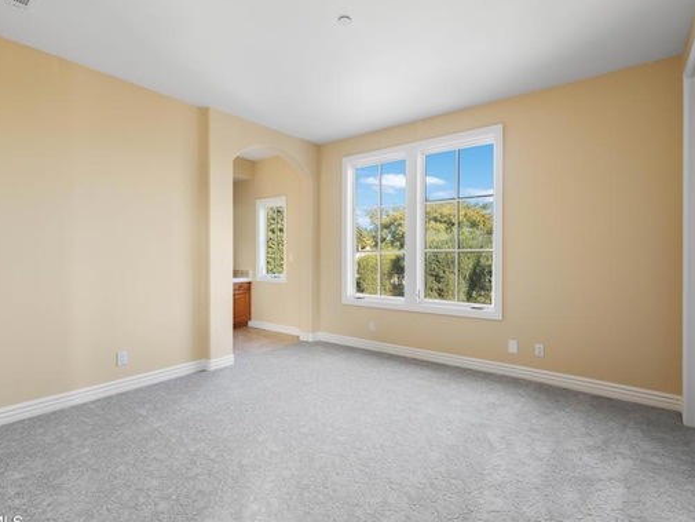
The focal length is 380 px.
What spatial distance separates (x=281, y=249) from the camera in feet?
20.4

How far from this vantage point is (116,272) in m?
3.43

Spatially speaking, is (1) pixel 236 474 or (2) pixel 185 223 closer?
(1) pixel 236 474

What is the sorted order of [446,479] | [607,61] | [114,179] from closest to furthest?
[446,479], [607,61], [114,179]

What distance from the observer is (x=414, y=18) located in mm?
2426

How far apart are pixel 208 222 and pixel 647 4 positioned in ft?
12.9

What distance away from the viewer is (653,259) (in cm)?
285

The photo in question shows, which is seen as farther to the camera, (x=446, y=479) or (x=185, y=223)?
(x=185, y=223)

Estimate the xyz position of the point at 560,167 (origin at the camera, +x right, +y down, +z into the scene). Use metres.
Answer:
(1.93, -0.84, 3.29)

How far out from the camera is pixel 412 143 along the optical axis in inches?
171

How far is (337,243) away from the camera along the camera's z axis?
5.07 m

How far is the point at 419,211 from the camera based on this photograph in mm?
4312

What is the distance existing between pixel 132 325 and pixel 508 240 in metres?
3.63

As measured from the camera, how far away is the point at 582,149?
317cm

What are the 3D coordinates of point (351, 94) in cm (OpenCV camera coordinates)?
(5, -160, 360)

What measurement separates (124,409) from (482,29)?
3.85 meters

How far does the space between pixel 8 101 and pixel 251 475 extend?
309cm

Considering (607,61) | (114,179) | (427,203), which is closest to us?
(607,61)

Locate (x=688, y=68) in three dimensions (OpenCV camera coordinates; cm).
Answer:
(230, -130, 241)

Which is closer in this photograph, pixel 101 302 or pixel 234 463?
pixel 234 463

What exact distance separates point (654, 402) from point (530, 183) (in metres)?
2.05

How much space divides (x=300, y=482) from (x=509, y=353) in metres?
2.46

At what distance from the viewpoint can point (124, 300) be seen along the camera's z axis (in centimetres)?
349
